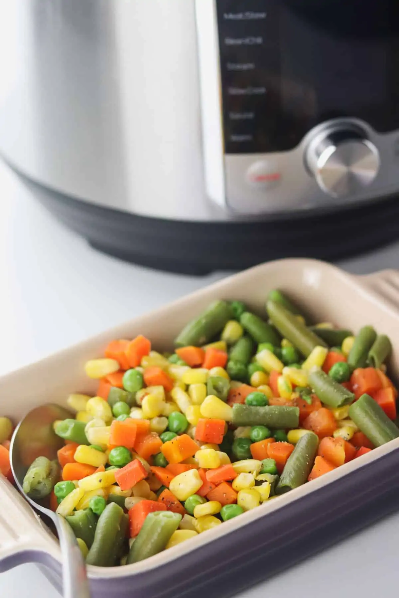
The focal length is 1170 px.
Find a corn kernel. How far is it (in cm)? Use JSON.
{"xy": [97, 481], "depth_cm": 48.5}
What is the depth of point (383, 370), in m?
0.534
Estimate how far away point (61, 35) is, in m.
0.531
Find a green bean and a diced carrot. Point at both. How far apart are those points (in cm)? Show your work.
Green bean: at (265, 416), depth ~ 51.2 cm
Diced carrot: at (179, 448), depth ~ 50.1 cm
Difference across the image ~ 4.0 cm
Depth difference = 51.2 - 50.1 = 1.1 cm
Straight-line distance = sqrt(difference across the image**2 + depth difference**2) = sqrt(4.0**2 + 1.1**2) = 4.1 cm
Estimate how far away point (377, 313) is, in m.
0.549
